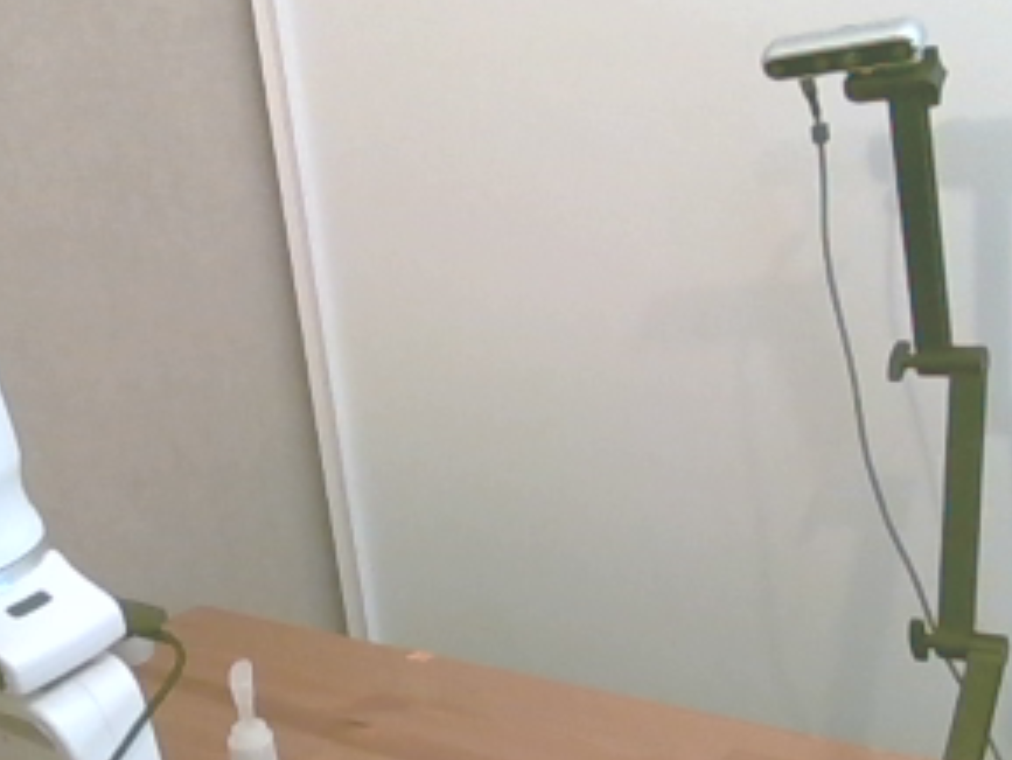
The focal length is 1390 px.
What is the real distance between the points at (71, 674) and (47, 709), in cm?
2.2
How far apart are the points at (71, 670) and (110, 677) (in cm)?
2.0
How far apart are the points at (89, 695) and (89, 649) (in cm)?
2.1
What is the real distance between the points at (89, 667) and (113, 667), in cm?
1.1
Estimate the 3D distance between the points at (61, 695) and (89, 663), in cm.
2.3
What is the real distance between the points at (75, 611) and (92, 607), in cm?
0.8
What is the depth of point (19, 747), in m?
0.689
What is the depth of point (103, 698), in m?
0.648
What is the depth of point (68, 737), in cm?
63.5
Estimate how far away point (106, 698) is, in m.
0.649
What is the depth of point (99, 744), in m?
0.644
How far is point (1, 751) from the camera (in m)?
0.706
